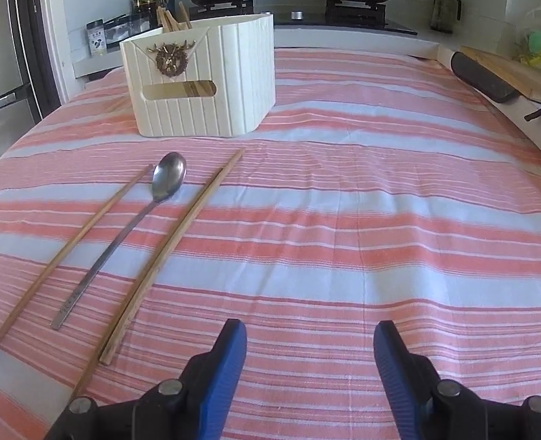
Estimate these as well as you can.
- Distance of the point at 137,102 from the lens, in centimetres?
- 33.6 centimetres.
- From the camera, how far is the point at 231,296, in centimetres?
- 18.3 centimetres.
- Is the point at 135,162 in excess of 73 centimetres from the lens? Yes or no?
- No.
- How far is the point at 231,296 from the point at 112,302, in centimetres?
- 8.1 centimetres.
